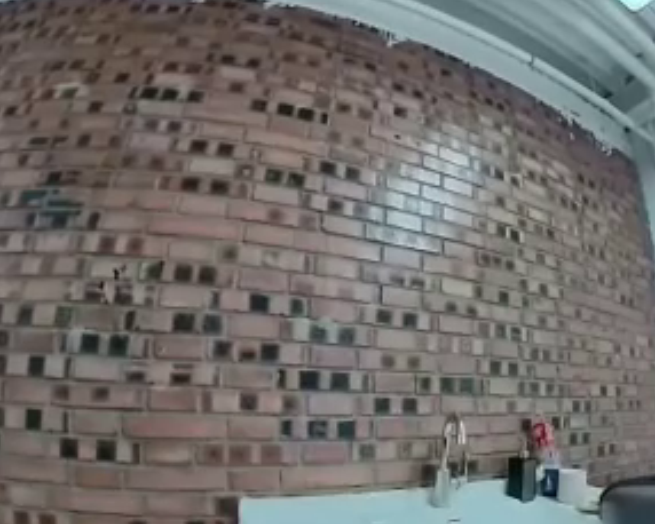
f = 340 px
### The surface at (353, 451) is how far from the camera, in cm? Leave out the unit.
78

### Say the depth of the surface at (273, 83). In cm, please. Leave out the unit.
116

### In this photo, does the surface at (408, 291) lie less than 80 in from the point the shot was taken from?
yes

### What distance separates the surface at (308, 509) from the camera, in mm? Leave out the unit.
671

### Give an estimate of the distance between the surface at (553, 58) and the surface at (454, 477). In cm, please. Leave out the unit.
236

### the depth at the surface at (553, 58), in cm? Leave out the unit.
179

